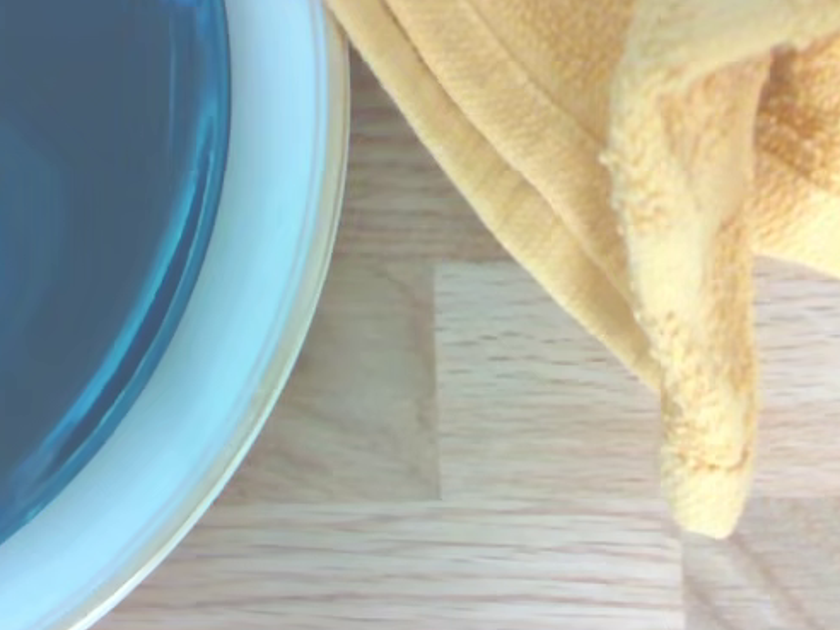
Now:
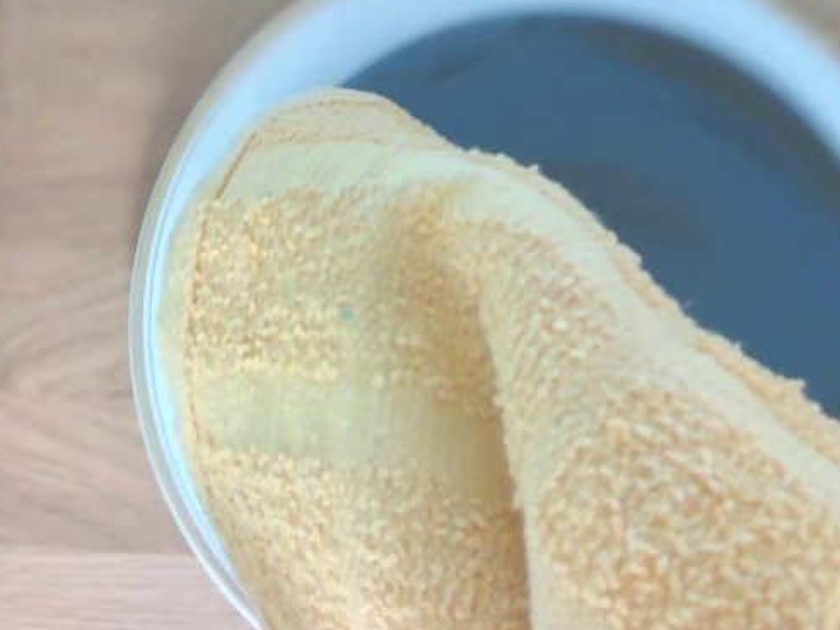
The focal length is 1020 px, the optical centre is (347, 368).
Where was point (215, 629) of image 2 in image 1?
out of view
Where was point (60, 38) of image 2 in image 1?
out of view
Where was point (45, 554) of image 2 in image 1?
out of view
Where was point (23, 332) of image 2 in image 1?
out of view
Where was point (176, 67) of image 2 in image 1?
out of view
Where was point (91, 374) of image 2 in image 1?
out of view
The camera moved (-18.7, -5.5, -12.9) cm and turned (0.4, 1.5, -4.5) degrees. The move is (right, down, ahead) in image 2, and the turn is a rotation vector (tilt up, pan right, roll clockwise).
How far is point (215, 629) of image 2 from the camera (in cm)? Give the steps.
Same point in image 1: out of view, so can't triangulate
Depth: about 32.9 cm
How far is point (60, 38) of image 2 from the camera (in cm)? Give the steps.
Same point in image 1: out of view, so can't triangulate
Depth: about 33.8 cm
